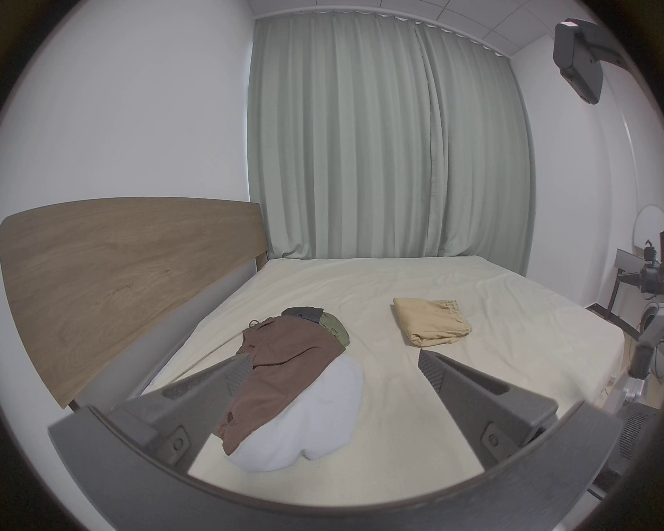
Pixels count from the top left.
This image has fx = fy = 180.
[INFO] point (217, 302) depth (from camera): 30.4 inches.
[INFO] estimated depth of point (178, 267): 21.1 inches.
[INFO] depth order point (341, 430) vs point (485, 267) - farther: Point (485, 267).
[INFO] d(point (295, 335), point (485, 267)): 58.6 inches.
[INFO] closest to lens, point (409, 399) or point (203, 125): Point (409, 399).
